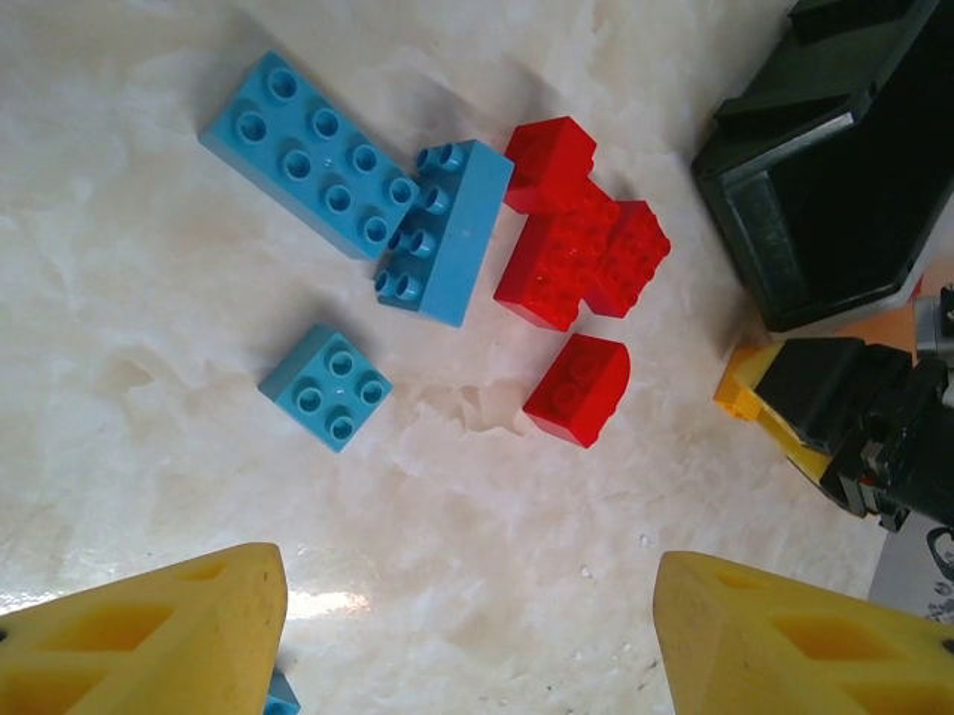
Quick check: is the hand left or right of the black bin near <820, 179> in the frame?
Left
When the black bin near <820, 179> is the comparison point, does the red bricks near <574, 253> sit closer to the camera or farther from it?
Closer
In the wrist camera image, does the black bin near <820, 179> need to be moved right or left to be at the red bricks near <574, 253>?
Left
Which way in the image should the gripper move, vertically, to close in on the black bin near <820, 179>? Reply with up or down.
Up
